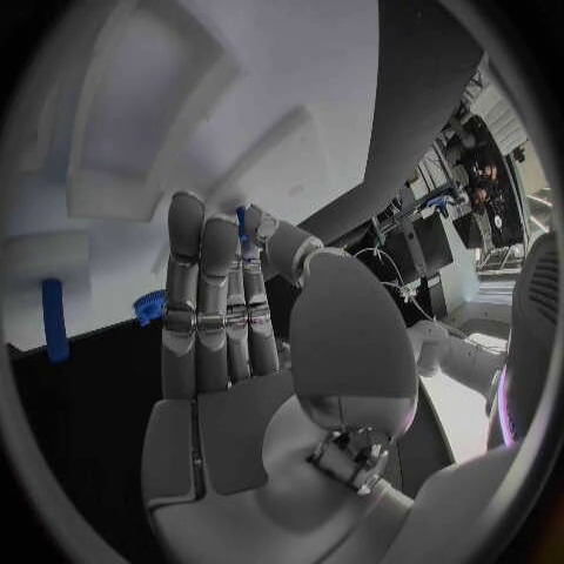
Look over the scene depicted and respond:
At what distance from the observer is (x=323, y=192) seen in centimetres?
16.8

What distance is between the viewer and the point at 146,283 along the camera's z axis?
144mm

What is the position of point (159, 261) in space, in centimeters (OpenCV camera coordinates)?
(-11.2, -1.5, 12.4)

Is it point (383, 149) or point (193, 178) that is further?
point (383, 149)

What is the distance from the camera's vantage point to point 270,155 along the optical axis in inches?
3.36

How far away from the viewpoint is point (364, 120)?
0.084m

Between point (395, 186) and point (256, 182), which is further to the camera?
point (395, 186)

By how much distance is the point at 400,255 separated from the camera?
92.5cm

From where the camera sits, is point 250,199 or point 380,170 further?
point 380,170

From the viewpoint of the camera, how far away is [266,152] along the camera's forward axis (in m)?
0.081

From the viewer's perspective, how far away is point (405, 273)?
3.006ft

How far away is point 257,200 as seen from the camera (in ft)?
0.401

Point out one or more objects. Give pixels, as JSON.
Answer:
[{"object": "small blue peg", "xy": [241, 220]}]

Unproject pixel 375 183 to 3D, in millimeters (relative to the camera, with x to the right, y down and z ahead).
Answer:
(170, -135, 223)

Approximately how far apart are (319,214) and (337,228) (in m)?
0.202

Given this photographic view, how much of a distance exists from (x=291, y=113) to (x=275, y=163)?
0.101 feet

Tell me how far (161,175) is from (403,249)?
4.128 feet

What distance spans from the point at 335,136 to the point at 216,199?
3.66 inches
